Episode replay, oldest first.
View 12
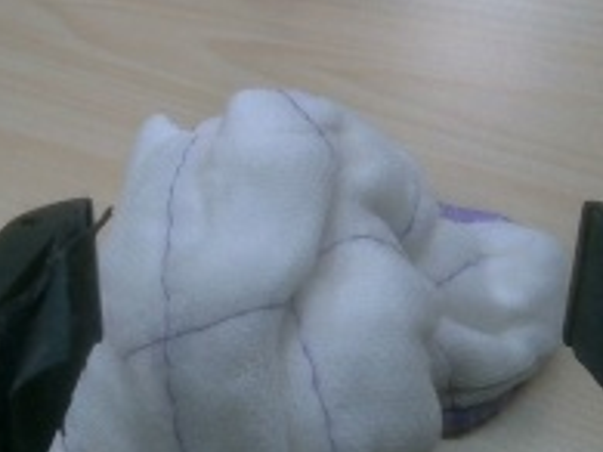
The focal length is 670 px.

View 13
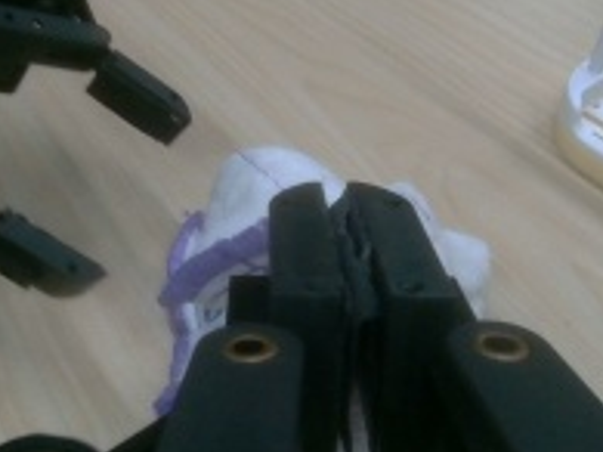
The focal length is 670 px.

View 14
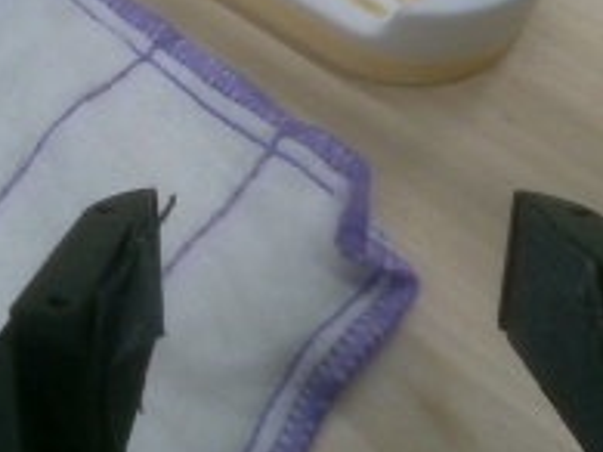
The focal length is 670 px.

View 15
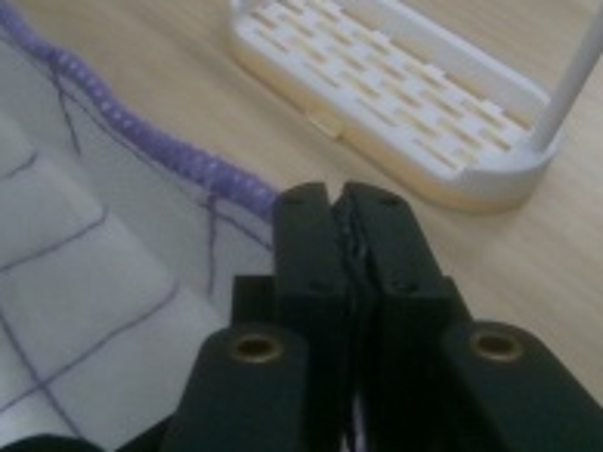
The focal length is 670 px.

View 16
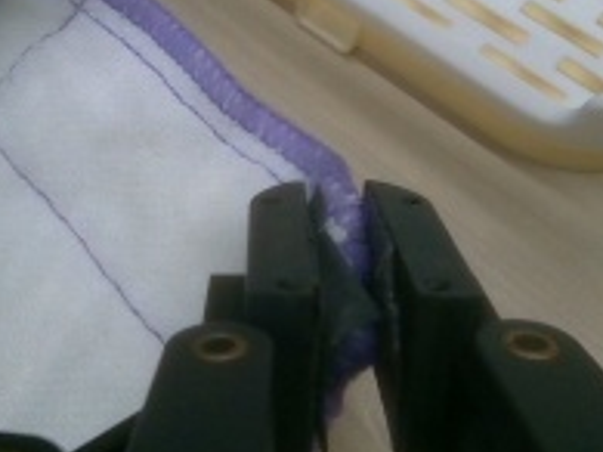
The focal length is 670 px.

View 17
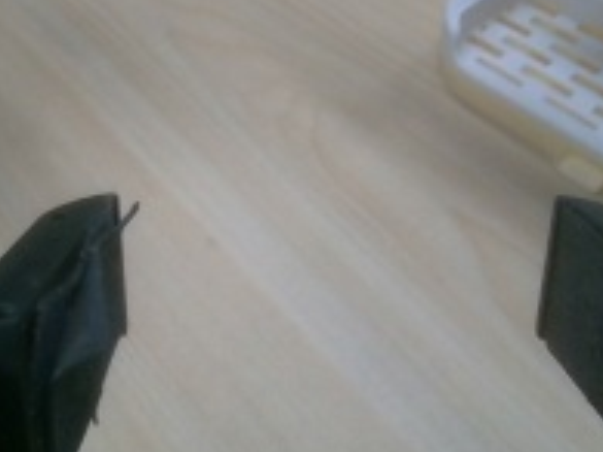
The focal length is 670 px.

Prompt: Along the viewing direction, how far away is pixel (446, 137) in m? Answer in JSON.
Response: {"answer_m": 0.257}

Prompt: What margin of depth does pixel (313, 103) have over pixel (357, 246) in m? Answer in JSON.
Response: {"answer_m": 0.040}

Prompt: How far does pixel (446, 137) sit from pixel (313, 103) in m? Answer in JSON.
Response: {"answer_m": 0.055}

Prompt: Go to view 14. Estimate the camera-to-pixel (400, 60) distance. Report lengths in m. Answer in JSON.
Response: {"answer_m": 0.157}

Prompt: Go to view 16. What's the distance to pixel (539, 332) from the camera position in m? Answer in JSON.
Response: {"answer_m": 0.073}

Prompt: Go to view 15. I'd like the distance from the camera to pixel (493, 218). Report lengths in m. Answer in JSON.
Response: {"answer_m": 0.272}

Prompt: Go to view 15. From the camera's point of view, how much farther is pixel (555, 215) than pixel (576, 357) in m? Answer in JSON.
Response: {"answer_m": 0.037}

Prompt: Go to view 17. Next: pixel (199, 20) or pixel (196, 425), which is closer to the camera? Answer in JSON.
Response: {"answer": "pixel (196, 425)"}

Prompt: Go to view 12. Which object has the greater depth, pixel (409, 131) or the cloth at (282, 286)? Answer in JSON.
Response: {"answer": "pixel (409, 131)"}

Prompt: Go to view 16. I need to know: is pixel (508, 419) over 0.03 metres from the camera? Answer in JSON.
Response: {"answer": true}

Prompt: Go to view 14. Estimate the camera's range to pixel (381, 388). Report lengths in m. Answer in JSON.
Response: {"answer_m": 0.137}

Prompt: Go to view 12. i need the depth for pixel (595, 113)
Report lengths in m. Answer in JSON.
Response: {"answer_m": 0.212}

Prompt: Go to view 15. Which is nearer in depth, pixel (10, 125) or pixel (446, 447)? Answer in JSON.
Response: {"answer": "pixel (446, 447)"}

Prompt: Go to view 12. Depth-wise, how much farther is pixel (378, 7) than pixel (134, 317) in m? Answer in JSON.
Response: {"answer_m": 0.139}

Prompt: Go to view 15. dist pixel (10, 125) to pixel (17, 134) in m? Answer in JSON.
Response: {"answer_m": 0.006}

